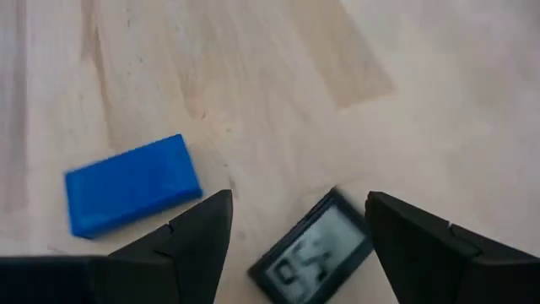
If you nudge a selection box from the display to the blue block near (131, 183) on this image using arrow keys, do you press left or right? left
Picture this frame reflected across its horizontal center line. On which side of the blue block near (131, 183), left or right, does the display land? right
